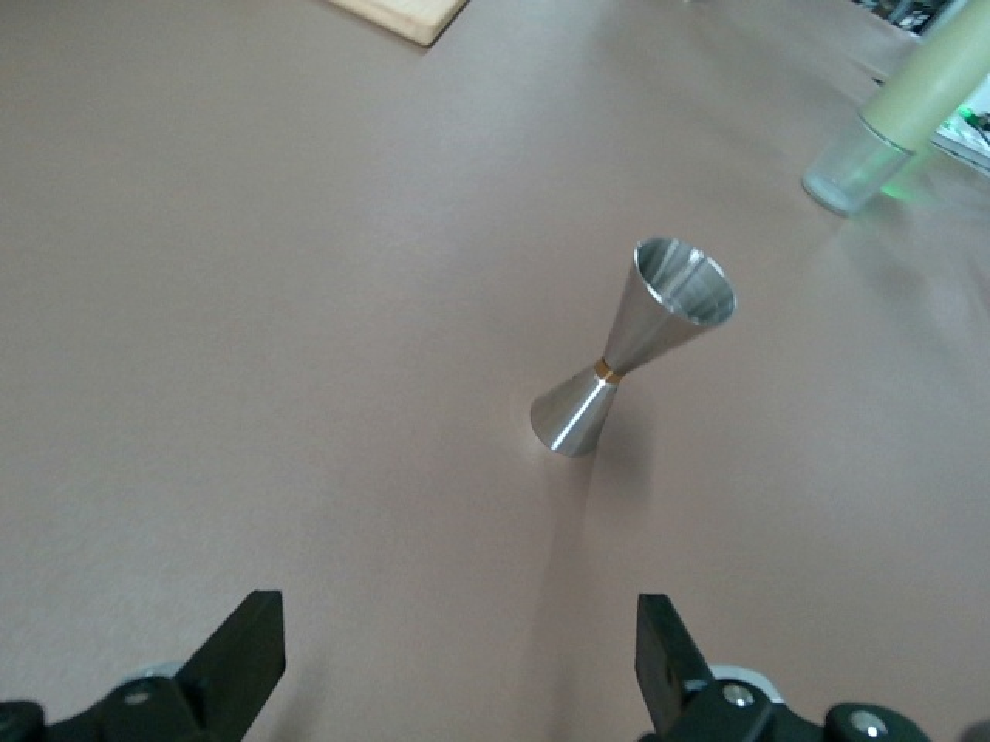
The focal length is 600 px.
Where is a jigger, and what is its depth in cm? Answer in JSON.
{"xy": [627, 356], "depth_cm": 27.3}
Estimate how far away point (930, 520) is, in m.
0.394
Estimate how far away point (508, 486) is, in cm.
29.2
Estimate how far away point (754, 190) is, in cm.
59.9
